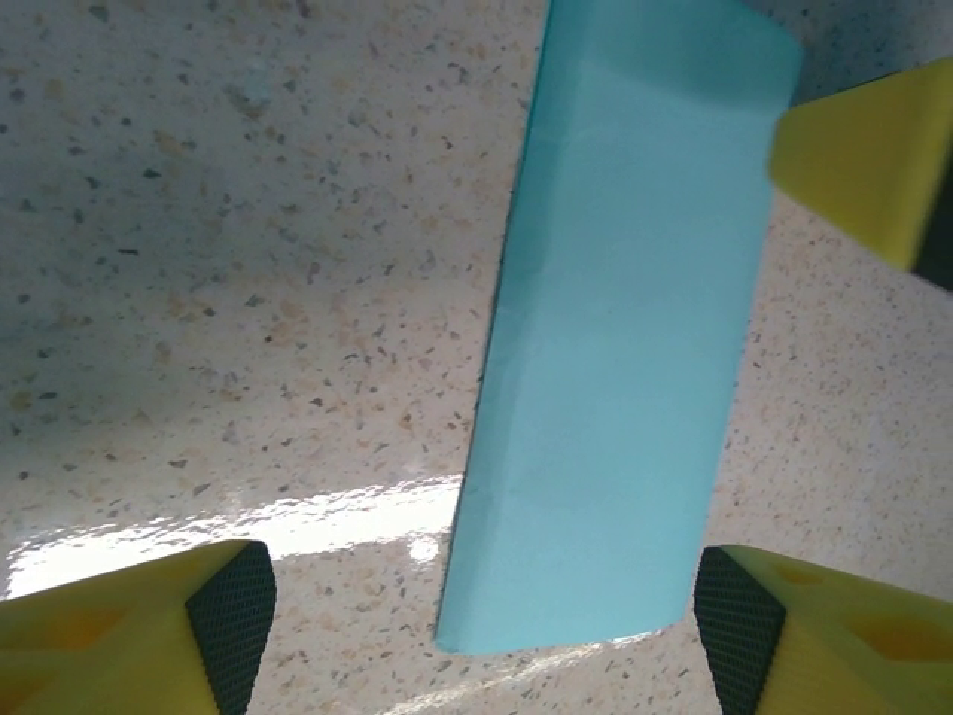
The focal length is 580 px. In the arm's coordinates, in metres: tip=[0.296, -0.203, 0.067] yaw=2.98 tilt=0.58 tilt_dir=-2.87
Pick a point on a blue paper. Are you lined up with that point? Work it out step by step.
Blue paper: at (644, 200)
Going straight down, the gripper lands at: (365, 450)
Offset right in the image: about 0.083 m
Offset up in the image: about 0.060 m
Image right, in the arm's axes = (cos(yaw), sin(yaw)) = (cos(2.98), sin(2.98)) = (-0.987, 0.161)
Image up, in the arm's axes = (-sin(yaw), cos(yaw)) = (-0.161, -0.987)
Move = offset right * image right + offset up * image up = 0.083 * (-0.987, 0.161) + 0.060 * (-0.161, -0.987) = (-0.092, -0.046) m
New position = tip + move = (0.296, -0.203) + (-0.092, -0.046) = (0.204, -0.249) m
Distance to move = sqrt((-0.092)^2 + (-0.046)^2) = 0.103 m
Lined up (within 0.02 m)? 0.103 >= 0.02, so no
